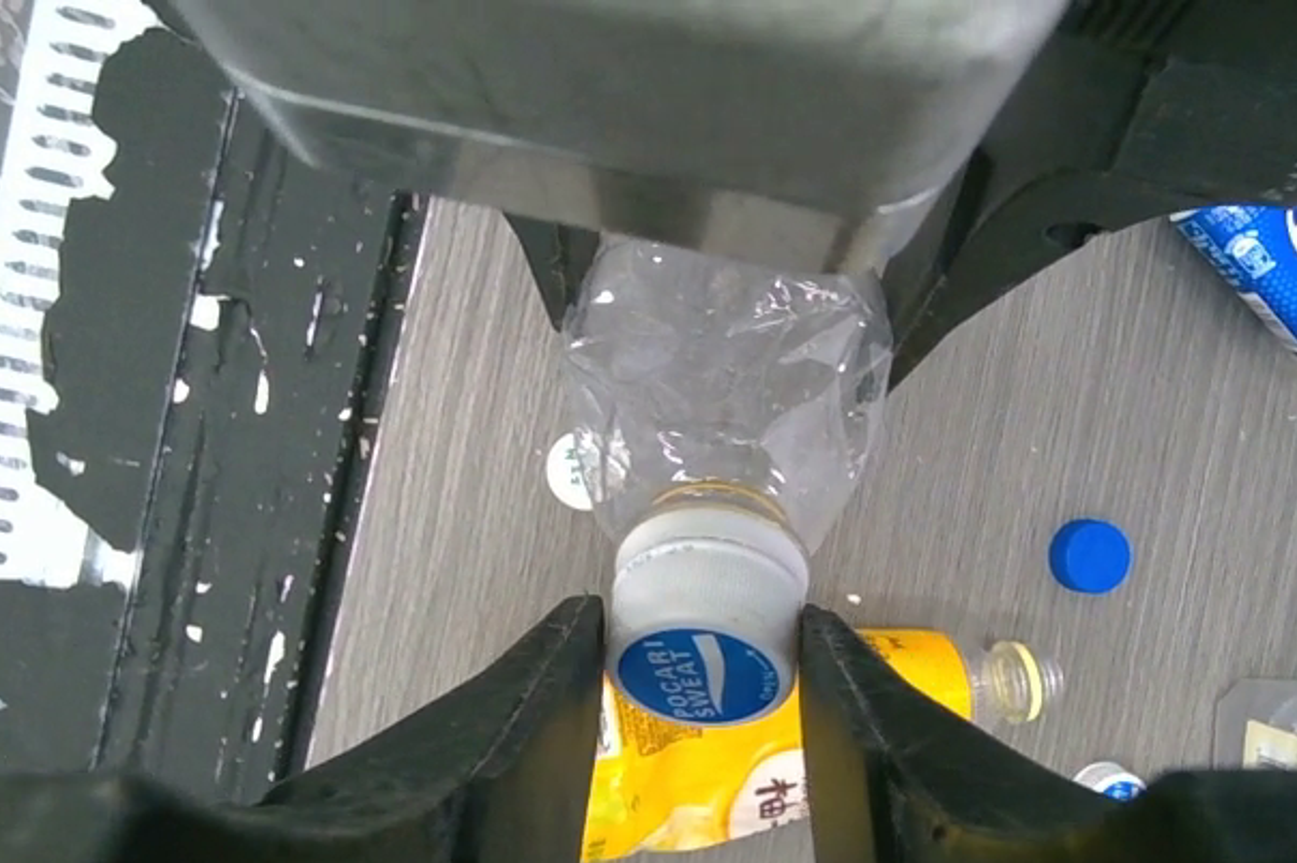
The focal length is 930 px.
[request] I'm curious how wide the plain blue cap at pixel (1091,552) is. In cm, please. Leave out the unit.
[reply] 3.2
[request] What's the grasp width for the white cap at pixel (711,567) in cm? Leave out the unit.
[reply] 2.8
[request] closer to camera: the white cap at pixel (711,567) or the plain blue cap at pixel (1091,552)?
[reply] white cap
